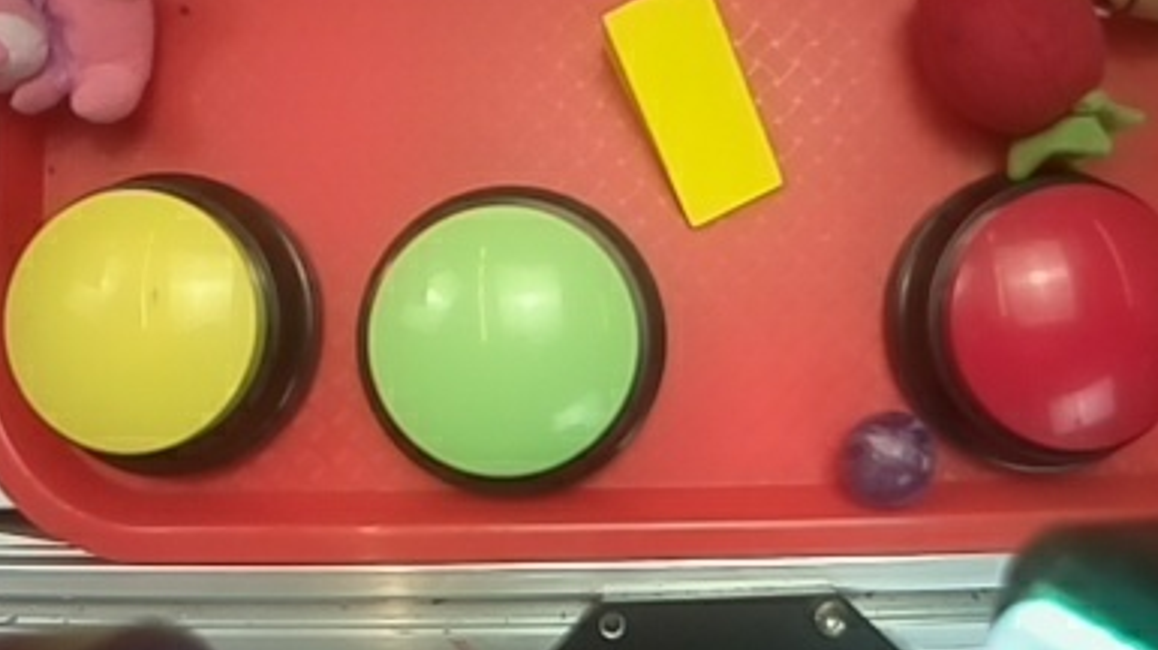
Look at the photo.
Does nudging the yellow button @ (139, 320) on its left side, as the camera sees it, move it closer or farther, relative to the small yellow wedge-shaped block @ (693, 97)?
Closer.
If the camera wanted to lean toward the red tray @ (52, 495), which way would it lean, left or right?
Left.
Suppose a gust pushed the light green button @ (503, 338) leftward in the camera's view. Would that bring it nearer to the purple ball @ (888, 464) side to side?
No.
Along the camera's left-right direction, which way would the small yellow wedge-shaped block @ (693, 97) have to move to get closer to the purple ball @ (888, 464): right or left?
Right.
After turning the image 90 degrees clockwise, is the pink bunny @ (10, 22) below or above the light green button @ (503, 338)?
Above.
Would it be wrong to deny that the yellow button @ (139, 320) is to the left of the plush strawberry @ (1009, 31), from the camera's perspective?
Yes.
